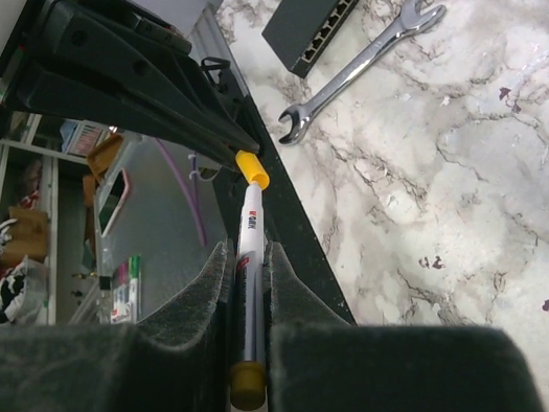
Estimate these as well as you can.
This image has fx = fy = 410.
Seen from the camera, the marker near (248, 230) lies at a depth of 166 millimeters.
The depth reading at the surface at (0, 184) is 2230 millimeters.
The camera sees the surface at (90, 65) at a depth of 192 millimeters.
